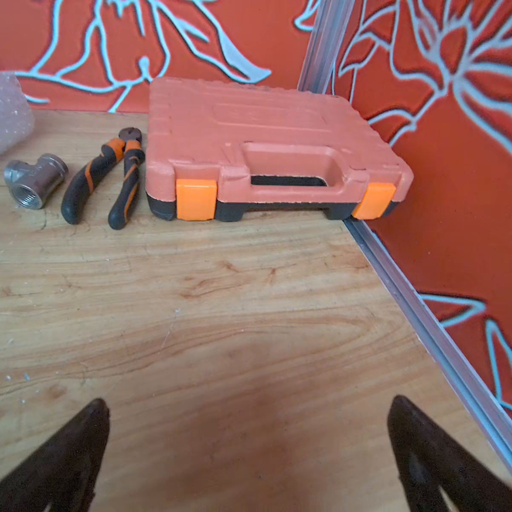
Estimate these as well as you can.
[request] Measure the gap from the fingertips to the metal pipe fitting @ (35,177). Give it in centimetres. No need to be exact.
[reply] 27 centimeters
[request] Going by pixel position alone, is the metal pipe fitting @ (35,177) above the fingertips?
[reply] yes
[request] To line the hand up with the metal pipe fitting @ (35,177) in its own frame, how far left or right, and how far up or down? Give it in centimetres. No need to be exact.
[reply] left by 19 centimeters / up by 3 centimeters
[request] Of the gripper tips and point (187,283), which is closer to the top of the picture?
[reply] point (187,283)
